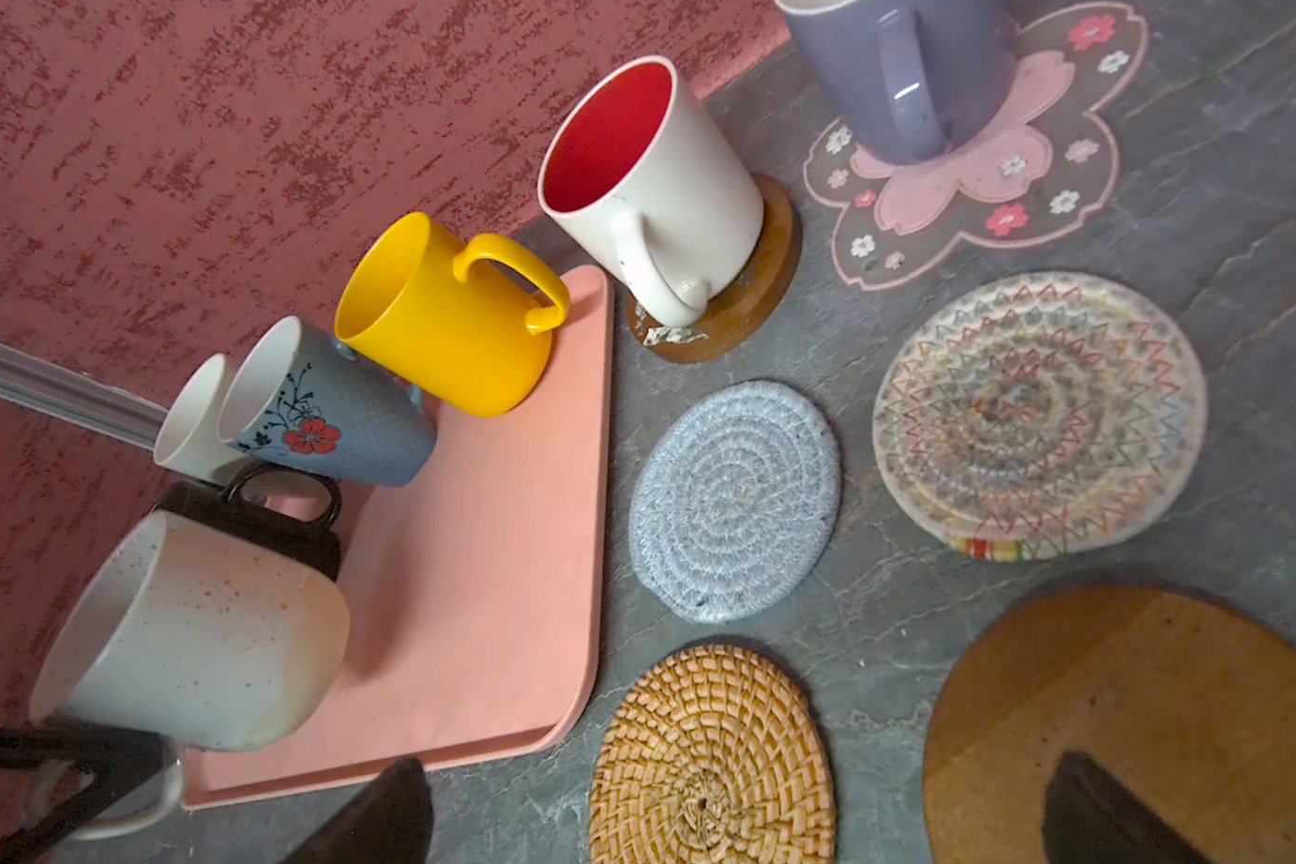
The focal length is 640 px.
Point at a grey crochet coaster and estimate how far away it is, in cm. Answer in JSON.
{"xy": [736, 496], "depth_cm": 27.7}
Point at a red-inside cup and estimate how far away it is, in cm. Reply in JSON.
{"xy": [611, 129], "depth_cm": 32.0}
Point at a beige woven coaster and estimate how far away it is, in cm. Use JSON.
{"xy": [712, 790], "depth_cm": 23.3}
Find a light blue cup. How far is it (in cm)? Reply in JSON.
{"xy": [318, 411], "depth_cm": 37.5}
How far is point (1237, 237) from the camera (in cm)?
21.2
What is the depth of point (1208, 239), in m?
0.217
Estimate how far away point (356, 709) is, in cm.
37.5
